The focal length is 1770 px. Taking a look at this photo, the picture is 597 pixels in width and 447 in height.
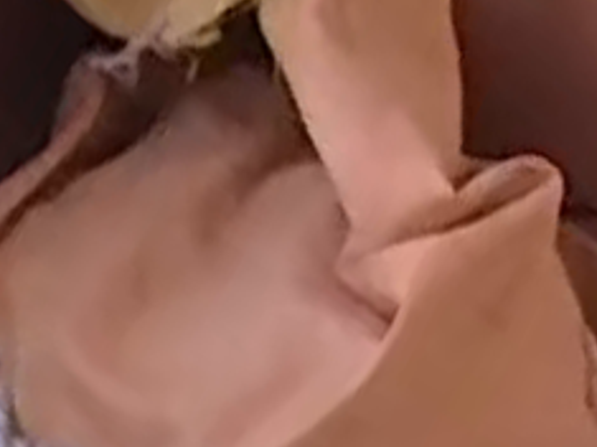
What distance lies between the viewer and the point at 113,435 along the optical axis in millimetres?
691

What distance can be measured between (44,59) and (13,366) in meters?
0.205

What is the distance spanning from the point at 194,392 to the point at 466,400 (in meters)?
0.107

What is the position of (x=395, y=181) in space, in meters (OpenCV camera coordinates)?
(0.038, -0.017, 0.706)

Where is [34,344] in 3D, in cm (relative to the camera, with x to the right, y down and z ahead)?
(-10.8, 5.0, 72.8)

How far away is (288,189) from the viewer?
0.788 m

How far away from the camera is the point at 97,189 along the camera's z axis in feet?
2.618

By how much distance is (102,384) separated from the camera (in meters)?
0.701

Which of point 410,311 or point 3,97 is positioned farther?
point 3,97

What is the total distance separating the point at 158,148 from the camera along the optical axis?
814mm

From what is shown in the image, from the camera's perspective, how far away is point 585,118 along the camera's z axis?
2.955 feet

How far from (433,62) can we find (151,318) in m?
0.165

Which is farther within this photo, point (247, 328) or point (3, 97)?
point (3, 97)

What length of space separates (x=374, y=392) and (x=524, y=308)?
65mm

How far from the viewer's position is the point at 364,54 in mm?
740

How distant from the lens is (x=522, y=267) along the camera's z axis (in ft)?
2.238

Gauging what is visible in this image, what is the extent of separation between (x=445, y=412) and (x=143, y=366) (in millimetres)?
122

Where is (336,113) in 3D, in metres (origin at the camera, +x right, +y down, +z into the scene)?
(0.016, -0.045, 0.726)

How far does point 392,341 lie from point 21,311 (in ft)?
0.547

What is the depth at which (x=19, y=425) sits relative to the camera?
2.310 feet
